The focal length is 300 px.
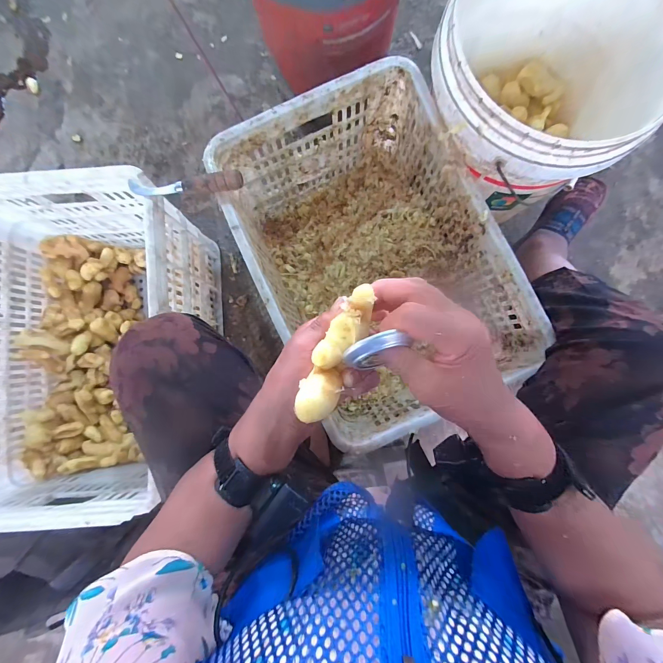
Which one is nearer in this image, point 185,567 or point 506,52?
point 185,567

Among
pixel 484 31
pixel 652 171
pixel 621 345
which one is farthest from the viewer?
pixel 652 171

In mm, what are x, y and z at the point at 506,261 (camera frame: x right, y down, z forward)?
(257, -104, 437)

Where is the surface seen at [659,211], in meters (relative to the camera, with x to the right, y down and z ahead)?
(0.831, -0.305, 0.752)

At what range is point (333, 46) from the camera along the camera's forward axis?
0.521m

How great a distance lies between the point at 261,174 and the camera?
560mm

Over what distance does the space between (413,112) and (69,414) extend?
856mm

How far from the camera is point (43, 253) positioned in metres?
0.613

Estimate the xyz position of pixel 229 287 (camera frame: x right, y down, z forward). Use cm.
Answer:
(-25.2, -10.8, 73.1)

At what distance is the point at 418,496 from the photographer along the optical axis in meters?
0.395

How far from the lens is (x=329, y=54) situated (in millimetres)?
531

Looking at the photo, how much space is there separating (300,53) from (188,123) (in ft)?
1.174

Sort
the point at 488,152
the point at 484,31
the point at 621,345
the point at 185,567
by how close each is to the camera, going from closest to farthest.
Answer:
1. the point at 185,567
2. the point at 621,345
3. the point at 488,152
4. the point at 484,31

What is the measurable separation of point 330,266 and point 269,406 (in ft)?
1.401

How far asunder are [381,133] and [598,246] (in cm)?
62.1

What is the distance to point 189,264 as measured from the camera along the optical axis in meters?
0.574

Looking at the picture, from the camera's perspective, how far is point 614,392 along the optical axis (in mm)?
308

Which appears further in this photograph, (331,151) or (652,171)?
(652,171)

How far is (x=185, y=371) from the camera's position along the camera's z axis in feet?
1.020

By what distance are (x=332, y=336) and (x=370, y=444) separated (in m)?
0.239

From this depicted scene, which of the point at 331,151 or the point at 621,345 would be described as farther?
the point at 331,151

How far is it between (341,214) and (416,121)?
0.231 meters

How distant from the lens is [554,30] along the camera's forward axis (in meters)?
0.476
